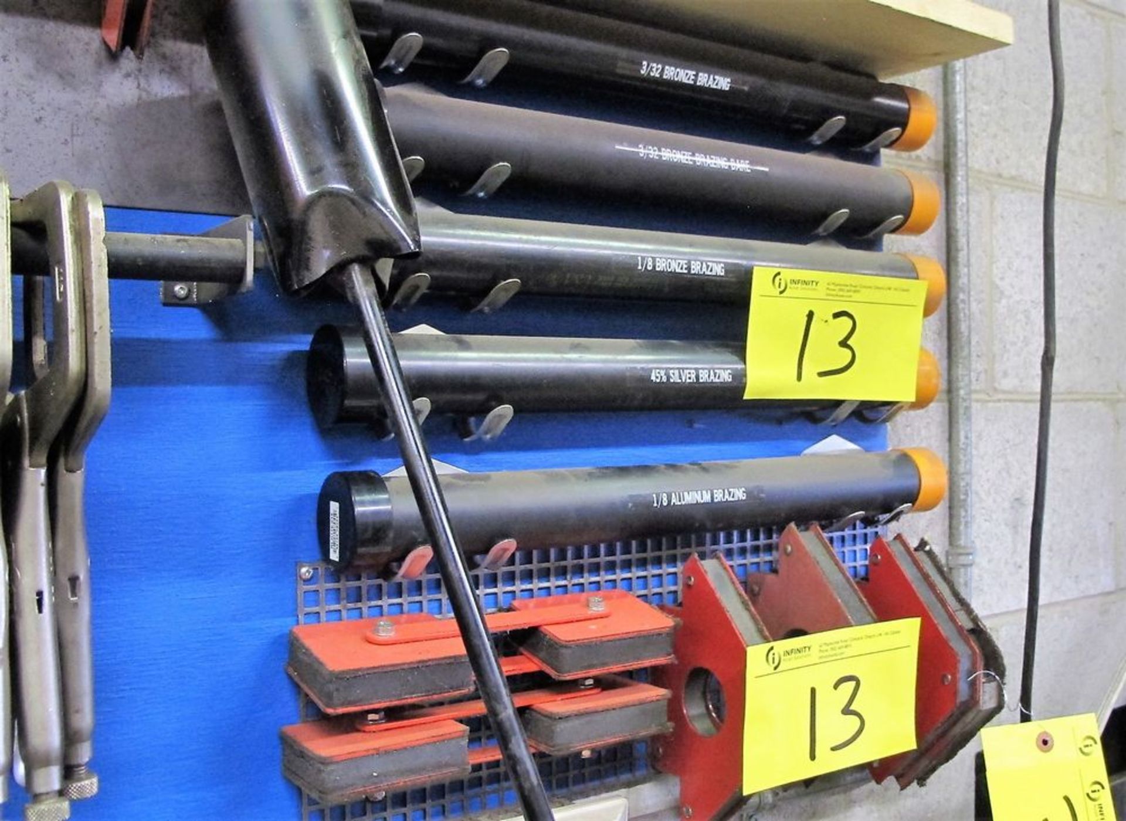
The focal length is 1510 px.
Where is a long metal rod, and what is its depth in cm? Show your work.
Pixel: (956, 326)
Edge pixels: (956, 65), (970, 597)
Size in pixels = sqrt((970 - 956)**2 + (597 - 65)**2) = 532 px
Real size ~ 77.6 cm
Distance from the camera = focal length * real size / size in pixels = 1510 * 77.6 / 532 = 220.3 cm
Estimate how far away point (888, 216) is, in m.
1.95
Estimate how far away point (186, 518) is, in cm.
155.2
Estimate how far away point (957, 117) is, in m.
2.22
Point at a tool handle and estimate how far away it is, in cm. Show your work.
Pixel: (35, 633)
Edge pixels: (24, 464), (42, 793)
Size in pixels = sqrt((42 - 24)**2 + (793 - 464)**2) = 329 px
Real size ~ 28.6 cm
Distance from the camera = focal length * real size / size in pixels = 1510 * 28.6 / 329 = 131.3 cm
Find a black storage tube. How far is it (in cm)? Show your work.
Pixel: (545, 375)
Edge pixels: (307, 370), (937, 380)
Size in pixels = sqrt((937 - 307)**2 + (380 - 370)**2) = 630 px
Real size ~ 69.2 cm
Distance from the camera = focal length * real size / size in pixels = 1510 * 69.2 / 630 = 165.9 cm
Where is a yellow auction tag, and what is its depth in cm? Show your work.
Pixel: (833, 336)
Edge pixels: (748, 333), (921, 338)
Size in pixels = sqrt((921 - 748)**2 + (338 - 333)**2) = 173 px
Real size ~ 21.4 cm
Distance from the camera = focal length * real size / size in pixels = 1510 * 21.4 / 173 = 186.8 cm
